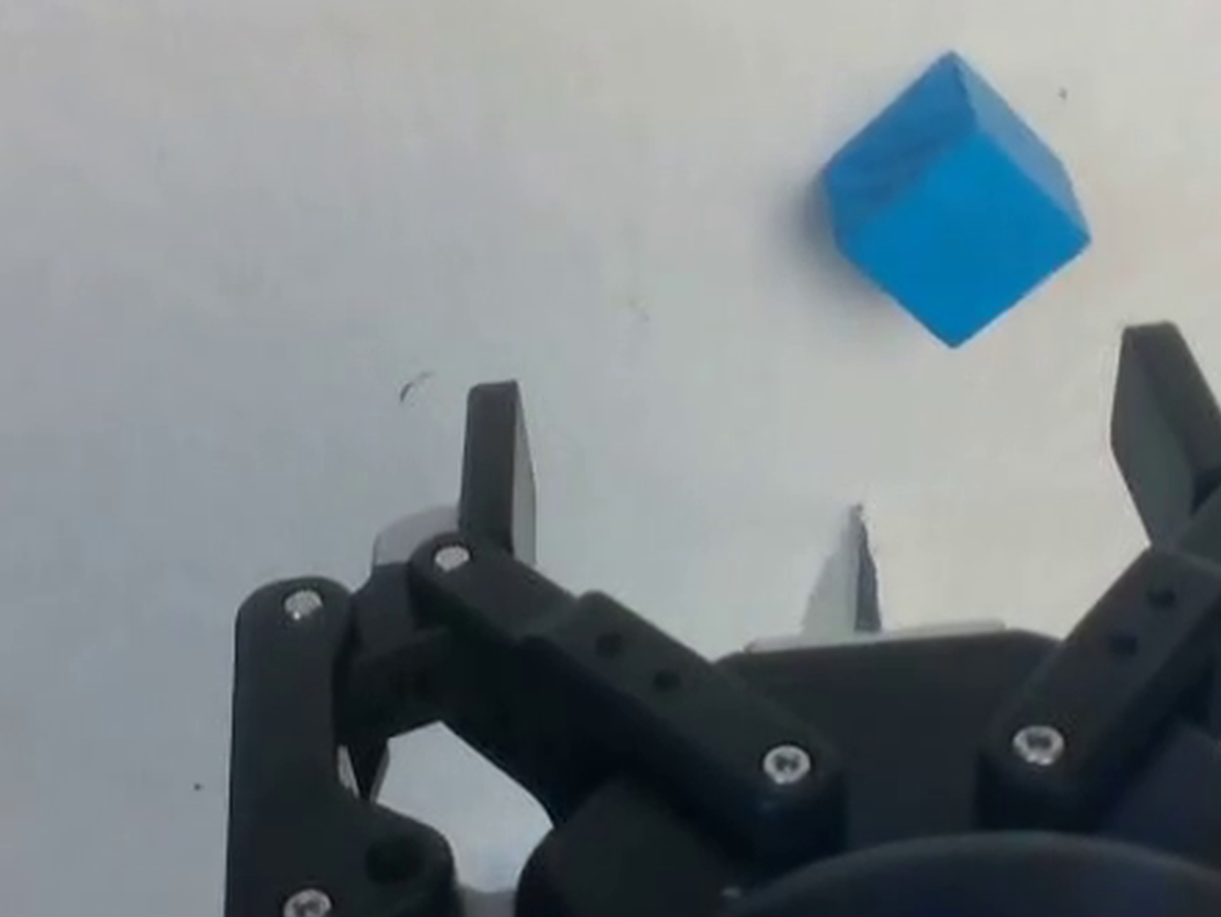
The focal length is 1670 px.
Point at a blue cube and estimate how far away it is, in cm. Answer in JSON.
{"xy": [954, 197], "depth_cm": 44.3}
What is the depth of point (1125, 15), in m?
0.46
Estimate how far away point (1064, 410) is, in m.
0.55
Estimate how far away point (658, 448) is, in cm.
55.7
